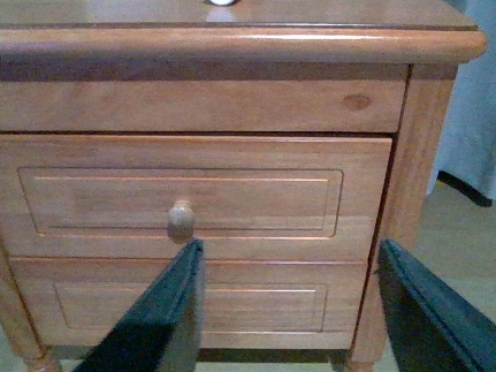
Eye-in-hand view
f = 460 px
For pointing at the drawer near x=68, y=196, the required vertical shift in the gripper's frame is down.
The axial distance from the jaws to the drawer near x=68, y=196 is 27.7 cm.
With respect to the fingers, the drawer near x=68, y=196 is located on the left.
